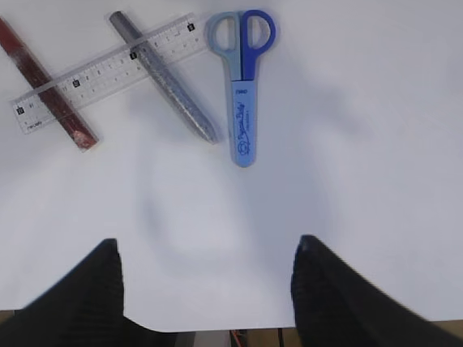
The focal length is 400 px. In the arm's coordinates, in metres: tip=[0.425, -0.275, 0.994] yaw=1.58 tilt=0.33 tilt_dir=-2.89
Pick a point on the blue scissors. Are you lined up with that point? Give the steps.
Blue scissors: at (241, 58)
Spot straight below the gripper: (221, 168)
Offset right in the image ≈ 0.016 m
Offset up in the image ≈ 0.088 m
Image right, in the arm's axes = (cos(yaw), sin(yaw)) = (cos(1.58), sin(1.58)) = (-0.009, 1.000)
Image up, in the arm's axes = (-sin(yaw), cos(yaw)) = (-1.000, -0.009)
Move = offset right × image right + offset up × image up = 0.016 × (-0.009, 1.000) + 0.088 × (-1.000, -0.009) = (-0.088, 0.015) m
Goal = tip + move = (0.425, -0.275) + (-0.088, 0.015) = (0.337, -0.260) m
Distance to move = √((-0.088)² + 0.015²) = 0.089 m
Lined up (within 0.02 m)? 0.089 ≥ 0.02, so no
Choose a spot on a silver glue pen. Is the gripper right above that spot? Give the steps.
Silver glue pen: at (151, 60)
Spot straight below the gripper: (221, 168)
Offset right in the image ≈ -0.055 m
Offset up in the image ≈ 0.087 m
Image right, in the arm's axes = (cos(yaw), sin(yaw)) = (cos(1.58), sin(1.58)) = (-0.009, 1.000)
Image up, in the arm's axes = (-sin(yaw), cos(yaw)) = (-1.000, -0.009)
Move = offset right × image right + offset up × image up = -0.055 × (-0.009, 1.000) + 0.087 × (-1.000, -0.009) = (-0.087, -0.056) m
Goal = tip + move = (0.425, -0.275) + (-0.087, -0.056) = (0.338, -0.331) m
Distance to move = √((-0.087)² + (-0.056)²) = 0.103 m
Lined up (within 0.02 m)? 0.103 ≥ 0.02, so no
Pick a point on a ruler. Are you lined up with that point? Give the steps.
Ruler: at (113, 70)
Spot straight below the gripper: (221, 168)
Offset right in the image ≈ -0.085 m
Offset up in the image ≈ 0.078 m
Image right, in the arm's axes = (cos(yaw), sin(yaw)) = (cos(1.58), sin(1.58)) = (-0.009, 1.000)
Image up, in the arm's axes = (-sin(yaw), cos(yaw)) = (-1.000, -0.009)
Move = offset right × image right + offset up × image up = -0.085 × (-0.009, 1.000) + 0.078 × (-1.000, -0.009) = (-0.077, -0.086) m
Goal = tip + move = (0.425, -0.275) + (-0.077, -0.086) = (0.348, -0.361) m
Distance to move = √((-0.077)² + (-0.086)²) = 0.115 m
Lined up (within 0.02 m)? 0.115 ≥ 0.02, so no
